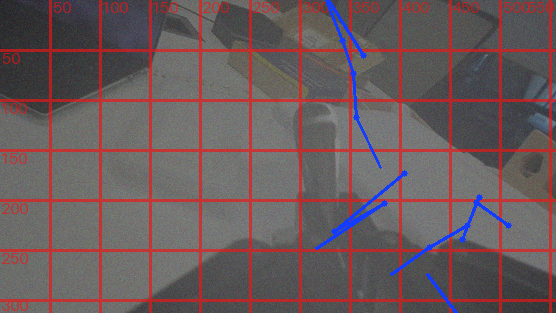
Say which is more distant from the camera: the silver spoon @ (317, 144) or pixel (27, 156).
pixel (27, 156)
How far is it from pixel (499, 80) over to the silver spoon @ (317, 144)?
4.030 m
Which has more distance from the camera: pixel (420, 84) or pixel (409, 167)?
pixel (420, 84)
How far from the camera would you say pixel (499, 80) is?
3.717 m
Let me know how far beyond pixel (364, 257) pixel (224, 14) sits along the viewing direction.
0.844 m
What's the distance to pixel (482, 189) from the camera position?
0.383 m
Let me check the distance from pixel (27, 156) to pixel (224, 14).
0.712 m
